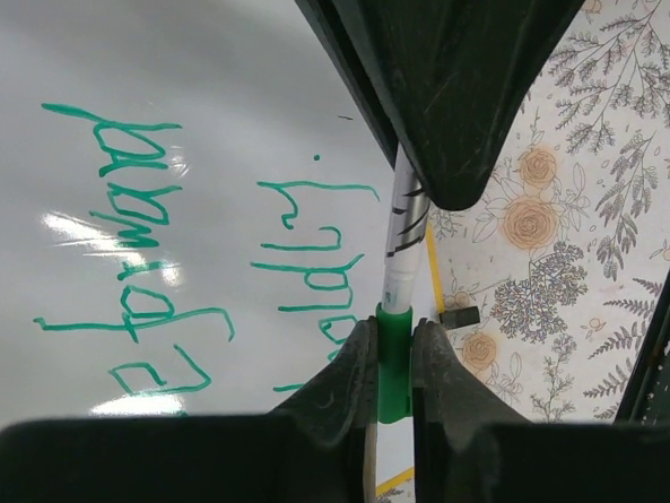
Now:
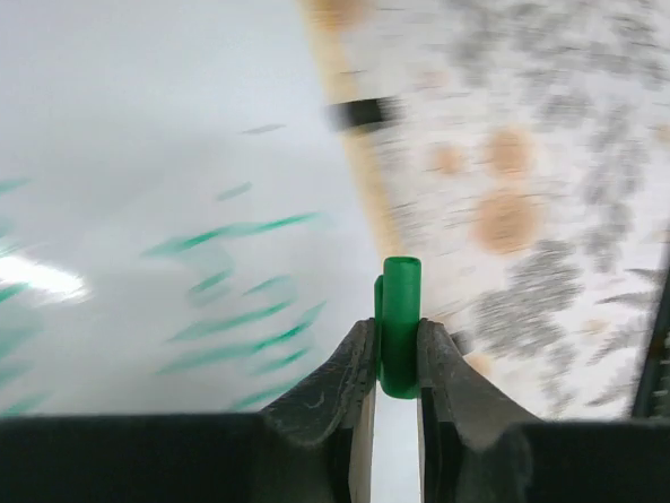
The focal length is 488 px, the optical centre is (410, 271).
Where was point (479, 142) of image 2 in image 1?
[516, 155]
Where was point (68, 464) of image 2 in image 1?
on the gripper
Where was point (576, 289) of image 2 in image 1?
[583, 289]
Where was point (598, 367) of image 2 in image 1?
[596, 362]
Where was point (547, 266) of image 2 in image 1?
[559, 265]
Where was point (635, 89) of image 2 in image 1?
[653, 127]
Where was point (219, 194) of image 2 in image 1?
[308, 156]
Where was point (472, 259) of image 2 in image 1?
[498, 249]
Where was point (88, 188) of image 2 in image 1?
[226, 133]
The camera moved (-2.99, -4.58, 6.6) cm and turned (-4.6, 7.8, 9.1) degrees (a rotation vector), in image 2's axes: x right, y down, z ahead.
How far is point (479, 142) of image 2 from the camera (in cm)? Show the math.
Match in image 1: (516, 155)
Lens distortion: small
Without the rotation = (516, 155) rotated by (4.6, -7.8, -9.1) degrees = (427, 105)
Shift in x = 427 − 479 = -52 px
Pixels from centre = 427 − 410 = 17 px
Depth = (focal length × move right − pixels from centre × move ahead) ÷ shift = (488 × (-2.99) − 17 × 6.6) ÷ (-52) = (-1459.12 − 112.2) ÷ (-52) = -1571.32 ÷ (-52) = 30.2 cm
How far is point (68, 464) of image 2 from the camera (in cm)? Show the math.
Match in image 1: it moves with the camera, so can't triangulate
Depth by eye ≈ 3.2 cm
